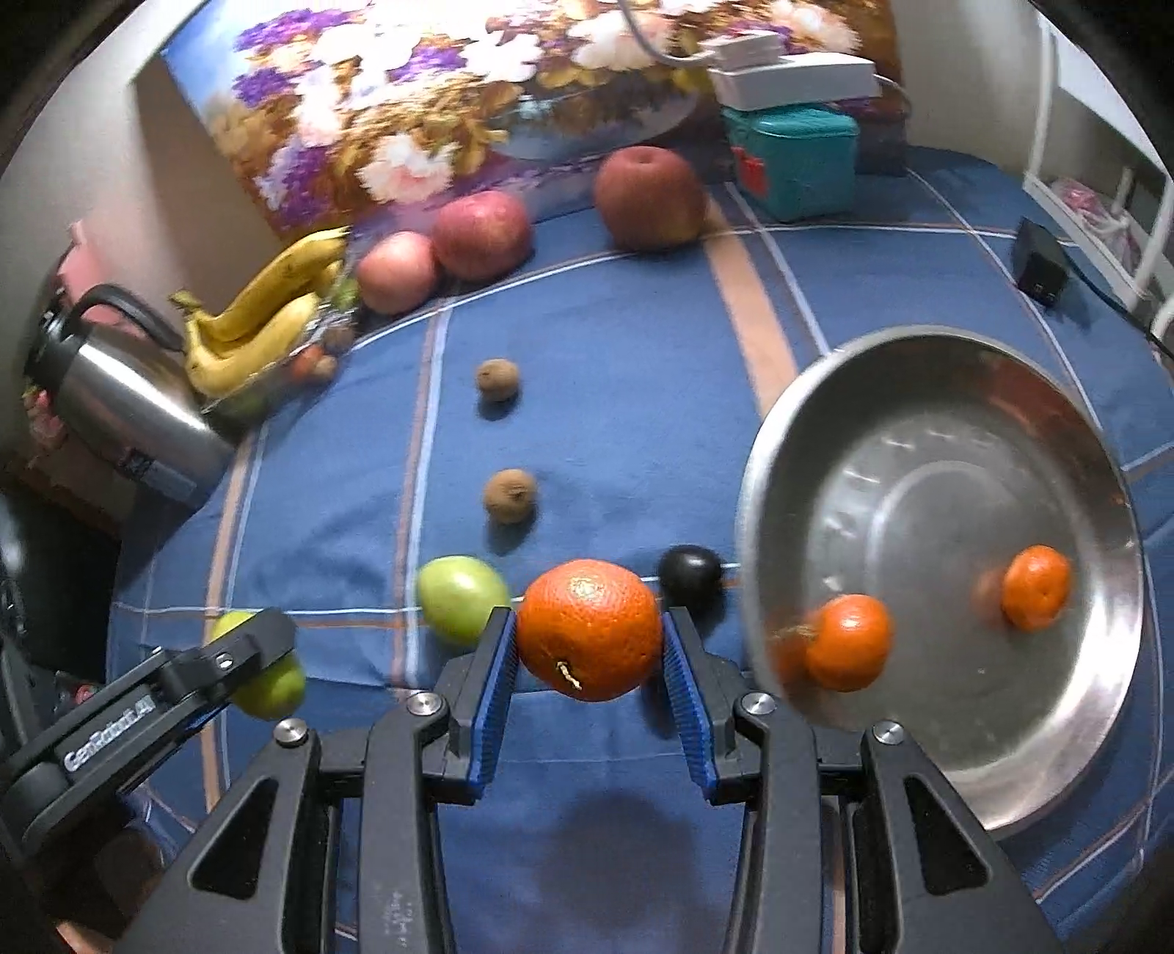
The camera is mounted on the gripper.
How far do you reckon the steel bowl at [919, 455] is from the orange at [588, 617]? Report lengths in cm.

18.5 centimetres

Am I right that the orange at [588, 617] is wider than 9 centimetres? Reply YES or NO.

NO

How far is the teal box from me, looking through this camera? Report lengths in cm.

20.4 centimetres

